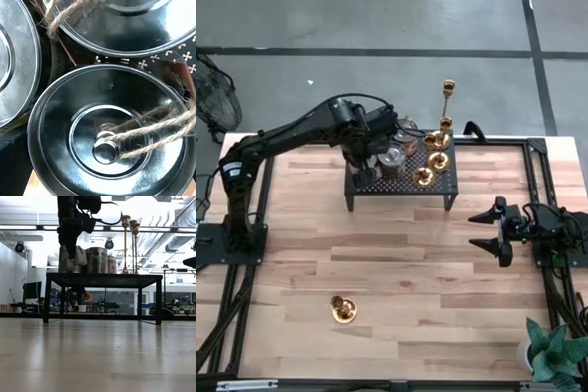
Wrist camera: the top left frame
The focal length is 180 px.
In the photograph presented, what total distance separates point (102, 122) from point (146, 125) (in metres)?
0.02

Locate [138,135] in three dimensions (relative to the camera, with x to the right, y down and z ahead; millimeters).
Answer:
(19, 17, 83)

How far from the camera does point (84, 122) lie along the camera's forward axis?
0.287ft

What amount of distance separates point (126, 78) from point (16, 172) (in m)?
0.07

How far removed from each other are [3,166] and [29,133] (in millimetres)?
20

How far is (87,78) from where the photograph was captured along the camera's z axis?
83 mm

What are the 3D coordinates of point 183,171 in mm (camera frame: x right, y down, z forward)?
(40, 35, 83)

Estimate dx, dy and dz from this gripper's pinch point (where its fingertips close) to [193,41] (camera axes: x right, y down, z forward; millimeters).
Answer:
(69, -65, 31)

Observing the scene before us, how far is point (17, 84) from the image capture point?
7.4cm

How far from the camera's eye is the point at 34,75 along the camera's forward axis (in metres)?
0.07

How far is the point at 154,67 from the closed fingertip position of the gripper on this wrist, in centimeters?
6.8

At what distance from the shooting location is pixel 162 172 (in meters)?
0.09

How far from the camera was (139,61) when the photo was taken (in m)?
0.15

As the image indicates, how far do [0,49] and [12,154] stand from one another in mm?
44

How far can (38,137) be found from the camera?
0.289 ft

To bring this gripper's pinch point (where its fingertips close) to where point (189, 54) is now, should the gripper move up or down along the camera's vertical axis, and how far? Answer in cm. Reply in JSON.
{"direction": "up", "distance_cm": 5.5}

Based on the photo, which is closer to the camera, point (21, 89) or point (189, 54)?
point (21, 89)

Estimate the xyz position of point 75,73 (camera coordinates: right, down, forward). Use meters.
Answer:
(-0.010, -0.011, 0.081)

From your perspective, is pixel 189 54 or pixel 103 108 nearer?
pixel 103 108

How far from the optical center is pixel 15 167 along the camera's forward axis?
0.07 meters

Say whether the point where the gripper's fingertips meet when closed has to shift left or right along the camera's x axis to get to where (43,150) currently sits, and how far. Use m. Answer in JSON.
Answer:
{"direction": "left", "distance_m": 0.035}

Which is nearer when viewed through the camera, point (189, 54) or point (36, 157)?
point (36, 157)

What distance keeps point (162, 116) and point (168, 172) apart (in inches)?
1.09

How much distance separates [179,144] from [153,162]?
1.5 cm

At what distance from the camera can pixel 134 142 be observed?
8.4 cm
